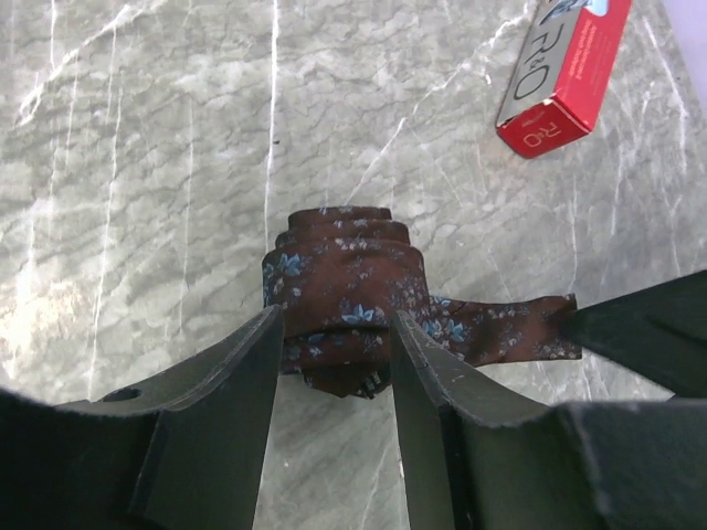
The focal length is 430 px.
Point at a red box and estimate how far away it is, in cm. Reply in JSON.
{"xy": [554, 99], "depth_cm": 26.2}
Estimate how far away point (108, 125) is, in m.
0.20
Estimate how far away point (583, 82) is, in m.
0.27
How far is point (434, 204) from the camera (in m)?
0.27
